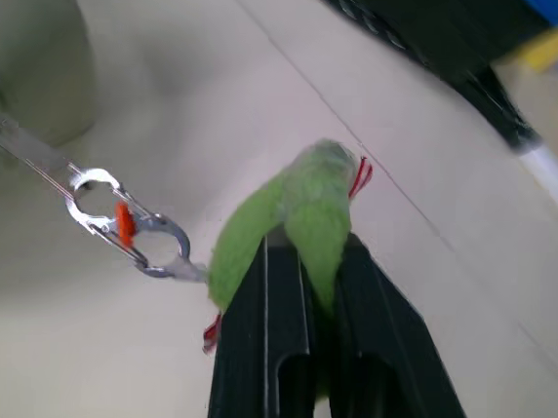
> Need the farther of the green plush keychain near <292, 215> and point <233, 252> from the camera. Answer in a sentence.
Point <233, 252> is the more distant one.
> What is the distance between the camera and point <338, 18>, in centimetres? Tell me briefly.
Roughly 38.9 centimeters.
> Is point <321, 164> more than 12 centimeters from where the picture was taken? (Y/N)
N
